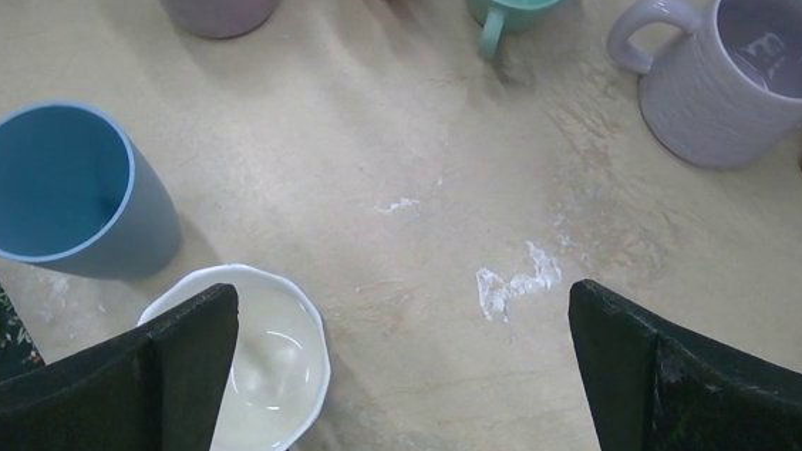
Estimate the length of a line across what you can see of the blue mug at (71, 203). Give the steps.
Actual size ≈ 7.9 cm
Opposite edges: (58, 271), (90, 107)
Size in the image = √((90 - 58)² + (271 - 107)²) = 167 px
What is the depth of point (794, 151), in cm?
39.8
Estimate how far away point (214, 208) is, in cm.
36.2
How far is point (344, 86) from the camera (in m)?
0.39
